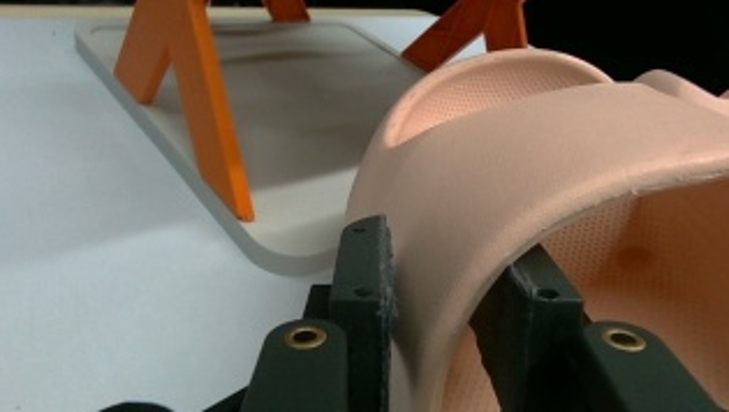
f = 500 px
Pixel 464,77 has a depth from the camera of 6.6 inches.
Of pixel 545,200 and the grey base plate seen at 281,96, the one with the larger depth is the grey base plate seen at 281,96.
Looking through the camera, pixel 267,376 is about 2.4 inches away.
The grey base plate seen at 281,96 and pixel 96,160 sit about 4.8 inches from each other.
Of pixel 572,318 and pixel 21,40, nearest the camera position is pixel 572,318.
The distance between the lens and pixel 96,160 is 9.8 inches.
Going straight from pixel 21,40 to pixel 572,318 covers 15.0 inches.
